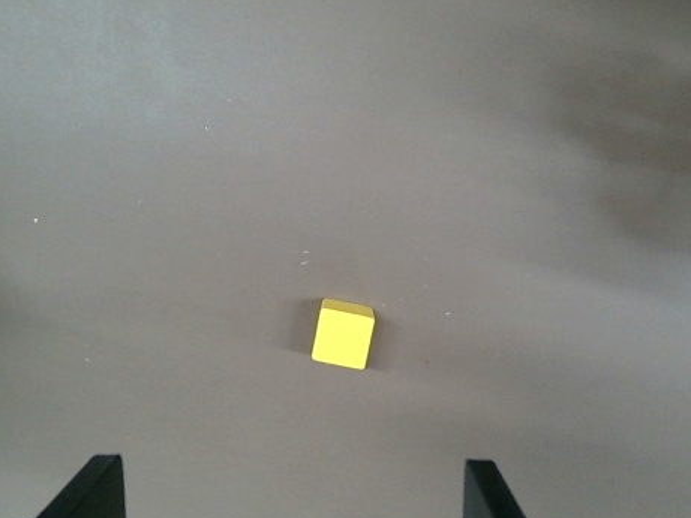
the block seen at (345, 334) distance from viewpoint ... 52.1 cm
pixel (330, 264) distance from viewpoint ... 56.1 cm
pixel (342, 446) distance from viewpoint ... 58.5 cm
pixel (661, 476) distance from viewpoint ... 58.6 cm
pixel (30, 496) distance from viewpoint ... 59.6 cm
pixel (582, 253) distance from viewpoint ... 55.7 cm
